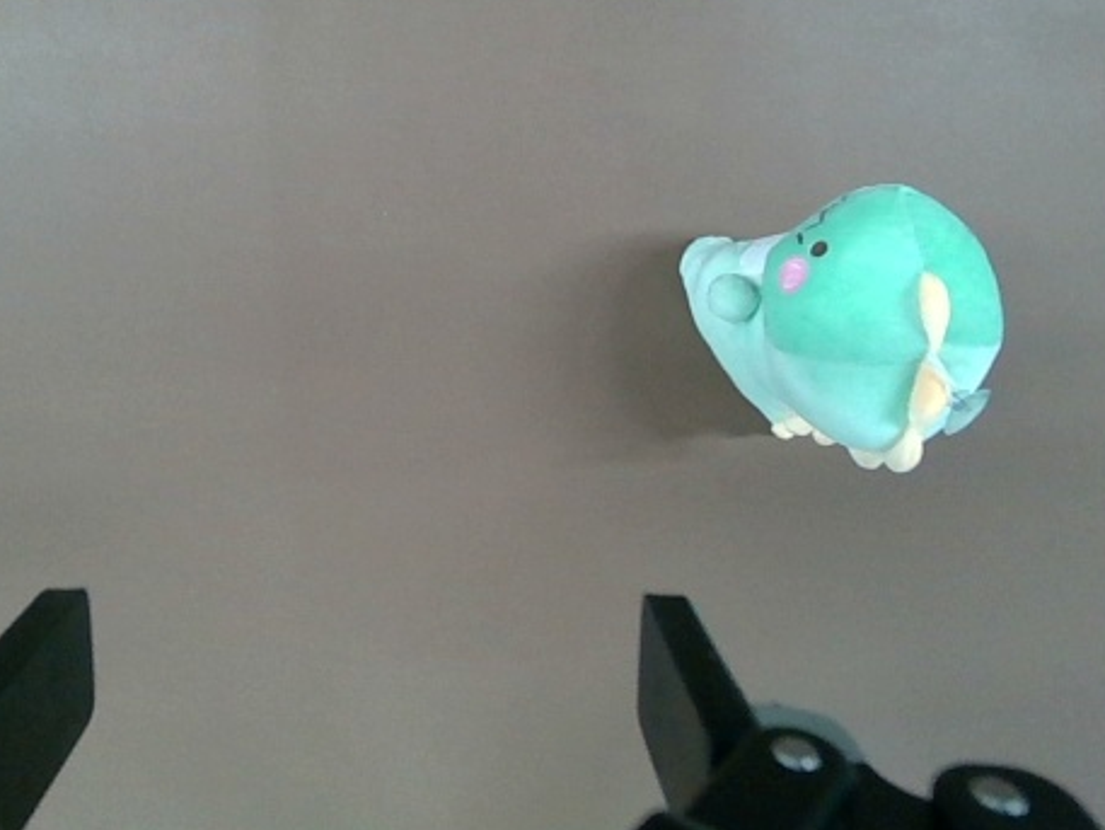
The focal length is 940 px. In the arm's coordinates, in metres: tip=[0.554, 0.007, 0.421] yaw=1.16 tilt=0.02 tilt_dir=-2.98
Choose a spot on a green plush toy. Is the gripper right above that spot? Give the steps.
Green plush toy: at (857, 323)
Going straight down, the gripper lands at: (419, 304)
Error right in the picture: about 0.197 m
Error up in the picture: about 0.012 m (as if seen from straight overhead; perspective puts the point's pixel below the landing spot)
Picture right, in the arm's axes = (cos(yaw), sin(yaw)) = (cos(1.16), sin(1.16)) = (0.399, 0.917)
Picture up, in the arm's axes = (-sin(yaw), cos(yaw)) = (-0.917, 0.399)
Move = error right * picture right + error up * picture up = 0.197 * (0.399, 0.917) + 0.012 * (-0.917, 0.399) = (0.068, 0.185) m
Target = tip + move = (0.554, 0.007) + (0.068, 0.185) = (0.622, 0.192) m
Length of the move = sqrt(0.068^2 + 0.185^2) = 0.197 m
Lined up (within 0.02 m)? 0.197 >= 0.02, so no
